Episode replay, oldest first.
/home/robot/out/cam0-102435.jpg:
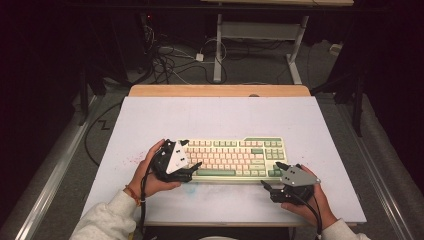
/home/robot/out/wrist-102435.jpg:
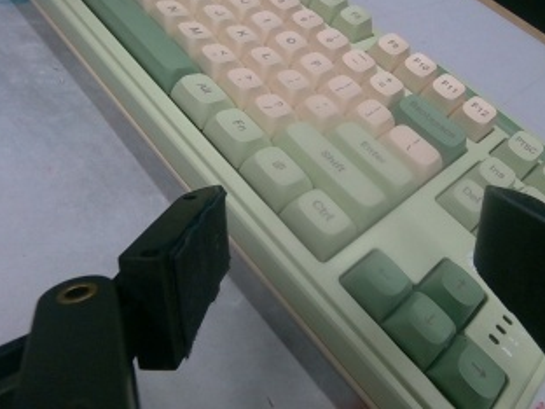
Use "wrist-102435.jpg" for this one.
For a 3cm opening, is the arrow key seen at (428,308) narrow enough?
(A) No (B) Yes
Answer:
(B)
